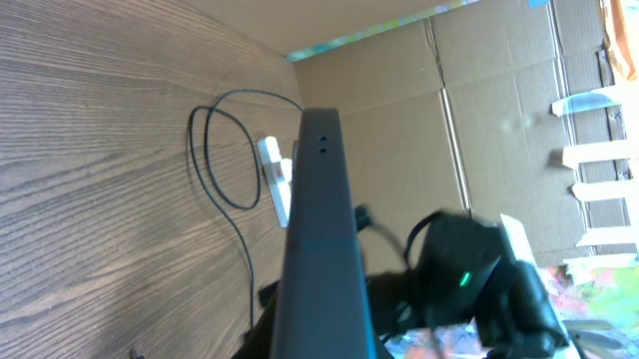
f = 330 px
Q1. Which is the more distant of the spot at pixel <94, 256> and the spot at pixel <485, 28>?
A1. the spot at pixel <485, 28>

Q2. Which is the more distant of the spot at pixel <380, 25> and the spot at pixel <331, 223>?
A2. the spot at pixel <380, 25>

Q3. Which is the more distant of the spot at pixel <24, 334> and the spot at pixel <616, 164>?
A3. the spot at pixel <616, 164>

Q4. Need depth of the spot at pixel <532, 129> from the camera.
A4. 36.8 inches

Q5. Can you measure the spot at pixel <532, 129> to the spot at pixel <24, 334>?
A5. 44.3 inches

